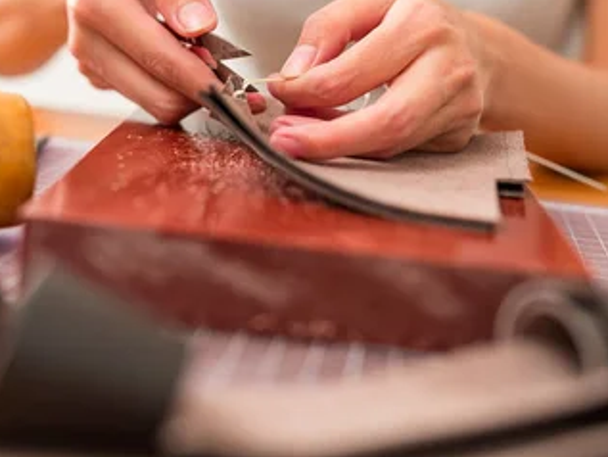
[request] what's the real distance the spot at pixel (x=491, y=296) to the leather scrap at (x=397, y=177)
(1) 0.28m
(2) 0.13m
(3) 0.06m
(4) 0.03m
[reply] (2)
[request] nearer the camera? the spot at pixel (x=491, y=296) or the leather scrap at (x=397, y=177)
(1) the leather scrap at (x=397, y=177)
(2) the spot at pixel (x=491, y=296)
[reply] (2)
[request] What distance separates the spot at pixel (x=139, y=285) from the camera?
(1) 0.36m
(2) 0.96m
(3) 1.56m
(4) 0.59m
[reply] (4)
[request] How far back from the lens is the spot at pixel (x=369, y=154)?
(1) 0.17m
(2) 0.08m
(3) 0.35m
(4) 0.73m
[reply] (4)
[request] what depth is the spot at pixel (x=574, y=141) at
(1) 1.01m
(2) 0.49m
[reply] (1)
